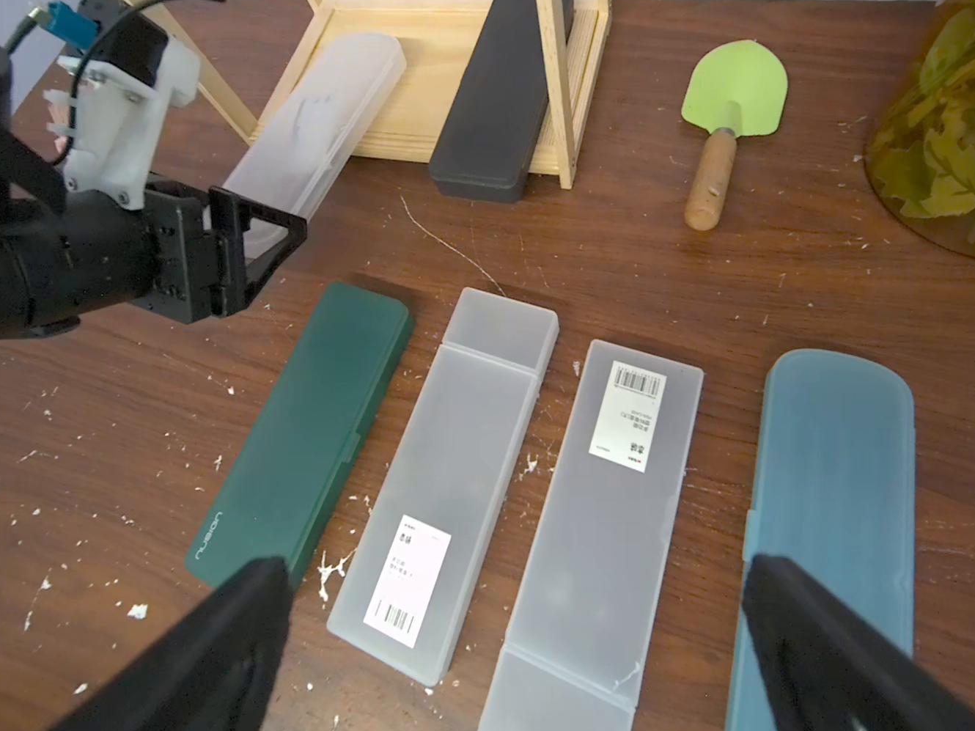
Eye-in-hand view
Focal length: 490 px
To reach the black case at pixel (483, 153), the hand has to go left.
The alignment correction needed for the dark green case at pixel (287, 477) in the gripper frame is 14 cm left and 15 cm down.
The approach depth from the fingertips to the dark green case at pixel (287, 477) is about 18 cm.
